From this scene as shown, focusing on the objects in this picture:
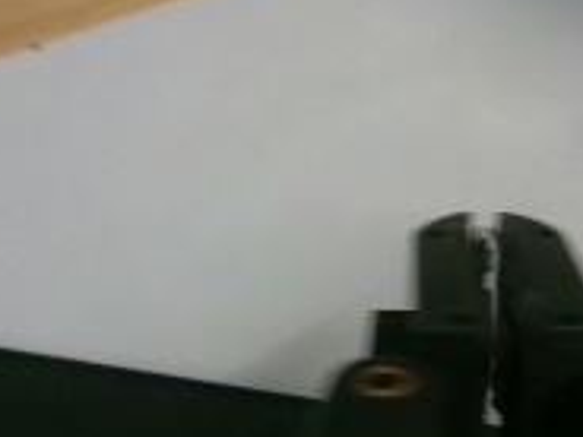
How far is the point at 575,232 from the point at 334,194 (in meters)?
0.064

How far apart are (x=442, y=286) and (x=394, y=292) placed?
74mm

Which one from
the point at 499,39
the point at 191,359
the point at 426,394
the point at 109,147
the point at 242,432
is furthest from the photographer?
the point at 499,39

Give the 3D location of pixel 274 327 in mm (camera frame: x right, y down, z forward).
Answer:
(-3, 25, 157)

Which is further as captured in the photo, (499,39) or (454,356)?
(499,39)

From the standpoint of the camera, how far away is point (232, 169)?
0.617 feet

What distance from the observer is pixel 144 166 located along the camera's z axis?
190 millimetres

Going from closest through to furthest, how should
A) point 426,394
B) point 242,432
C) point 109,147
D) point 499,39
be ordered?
point 426,394
point 242,432
point 109,147
point 499,39

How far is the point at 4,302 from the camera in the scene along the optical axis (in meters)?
0.165

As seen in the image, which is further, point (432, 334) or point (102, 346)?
point (102, 346)

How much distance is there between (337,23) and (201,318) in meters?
0.114

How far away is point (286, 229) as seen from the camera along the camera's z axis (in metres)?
0.175

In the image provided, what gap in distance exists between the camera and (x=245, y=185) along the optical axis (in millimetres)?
184

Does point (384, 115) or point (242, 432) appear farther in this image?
point (384, 115)

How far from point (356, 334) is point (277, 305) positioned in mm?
20

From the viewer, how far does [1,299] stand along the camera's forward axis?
16.6 centimetres

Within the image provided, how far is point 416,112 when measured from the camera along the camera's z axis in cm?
20.0

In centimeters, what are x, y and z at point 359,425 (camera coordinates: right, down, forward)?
(0.6, 2.0, 6.4)

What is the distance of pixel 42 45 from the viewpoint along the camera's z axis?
222 mm

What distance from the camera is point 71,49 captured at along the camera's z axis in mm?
221

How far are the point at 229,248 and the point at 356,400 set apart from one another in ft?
0.350

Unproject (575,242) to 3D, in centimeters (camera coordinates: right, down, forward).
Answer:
(7.3, 0.6, 16.8)
